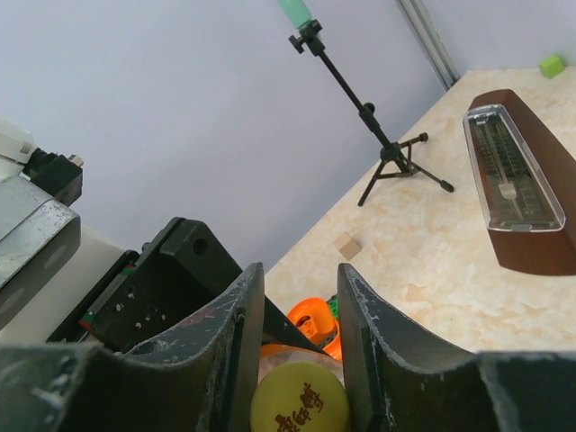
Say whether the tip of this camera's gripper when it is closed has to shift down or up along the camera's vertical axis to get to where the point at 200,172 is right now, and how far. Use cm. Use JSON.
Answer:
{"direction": "up", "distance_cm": 10.5}

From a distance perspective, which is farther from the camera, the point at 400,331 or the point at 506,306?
the point at 506,306

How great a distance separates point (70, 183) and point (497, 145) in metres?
0.349

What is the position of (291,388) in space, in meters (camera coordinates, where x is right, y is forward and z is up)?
(0.001, 0.110, -0.049)

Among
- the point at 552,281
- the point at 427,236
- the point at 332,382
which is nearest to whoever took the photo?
the point at 332,382

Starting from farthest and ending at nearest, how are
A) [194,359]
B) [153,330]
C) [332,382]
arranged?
[153,330], [332,382], [194,359]

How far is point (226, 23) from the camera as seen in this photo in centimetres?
69.9

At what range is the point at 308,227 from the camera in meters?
0.861

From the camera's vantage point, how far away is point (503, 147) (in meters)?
0.348

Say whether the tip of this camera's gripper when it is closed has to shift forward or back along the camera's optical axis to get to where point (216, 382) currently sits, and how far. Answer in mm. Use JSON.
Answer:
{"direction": "back", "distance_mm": 76}

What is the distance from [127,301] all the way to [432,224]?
500mm

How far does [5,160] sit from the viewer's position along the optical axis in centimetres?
13.6

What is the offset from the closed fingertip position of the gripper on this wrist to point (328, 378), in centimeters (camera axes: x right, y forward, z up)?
(0.6, -3.6, -2.6)

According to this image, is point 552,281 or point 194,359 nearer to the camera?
point 194,359

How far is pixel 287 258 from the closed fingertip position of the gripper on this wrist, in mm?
638

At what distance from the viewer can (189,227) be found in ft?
0.582

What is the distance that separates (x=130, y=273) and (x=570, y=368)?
6.41 inches

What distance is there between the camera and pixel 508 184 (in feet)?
1.211

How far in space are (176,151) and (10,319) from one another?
0.627 m

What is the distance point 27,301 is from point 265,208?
682 millimetres

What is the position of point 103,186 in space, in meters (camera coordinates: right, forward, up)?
(-0.324, 0.709, 0.052)

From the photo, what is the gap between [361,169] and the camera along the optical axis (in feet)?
2.835

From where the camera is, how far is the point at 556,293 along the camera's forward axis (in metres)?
0.383

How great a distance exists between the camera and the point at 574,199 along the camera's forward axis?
37.2 cm

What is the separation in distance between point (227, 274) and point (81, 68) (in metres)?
0.617

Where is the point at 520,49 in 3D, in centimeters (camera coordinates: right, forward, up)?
(41.9, 66.9, 29.9)

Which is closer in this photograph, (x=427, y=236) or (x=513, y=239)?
(x=513, y=239)
